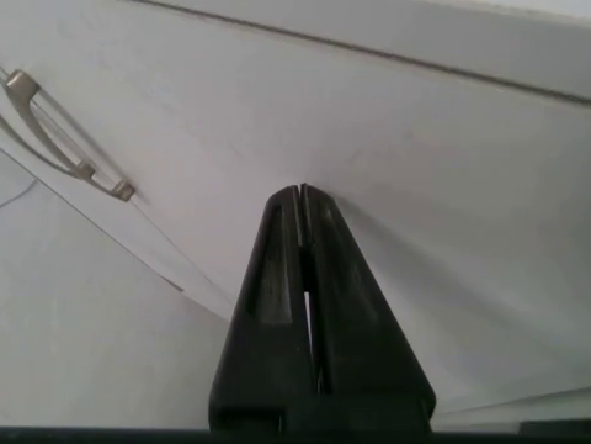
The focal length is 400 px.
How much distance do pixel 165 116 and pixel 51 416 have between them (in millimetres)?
1022

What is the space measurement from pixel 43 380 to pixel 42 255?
1.111ft

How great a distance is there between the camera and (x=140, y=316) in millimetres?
963

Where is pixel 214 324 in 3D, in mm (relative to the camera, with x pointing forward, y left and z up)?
(927, 191, -239)

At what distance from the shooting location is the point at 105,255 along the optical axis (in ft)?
3.440

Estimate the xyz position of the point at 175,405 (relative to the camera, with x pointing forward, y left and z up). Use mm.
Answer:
(868, 266, -402)

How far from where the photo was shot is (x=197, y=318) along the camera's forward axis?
36.98 inches

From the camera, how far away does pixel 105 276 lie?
3.354ft

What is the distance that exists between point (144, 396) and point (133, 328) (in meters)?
0.160

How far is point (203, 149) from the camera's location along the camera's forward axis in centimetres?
17.2

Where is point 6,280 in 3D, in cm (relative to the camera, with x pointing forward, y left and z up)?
(106.2, 80.4, -16.3)

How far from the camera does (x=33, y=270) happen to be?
3.485 feet

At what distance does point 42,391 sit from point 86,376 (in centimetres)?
11.7

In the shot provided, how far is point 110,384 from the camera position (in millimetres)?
906

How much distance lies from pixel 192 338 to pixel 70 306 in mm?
354

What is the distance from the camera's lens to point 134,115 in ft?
0.590

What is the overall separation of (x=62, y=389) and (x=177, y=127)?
100.5 centimetres

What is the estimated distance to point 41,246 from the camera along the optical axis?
1.094 metres
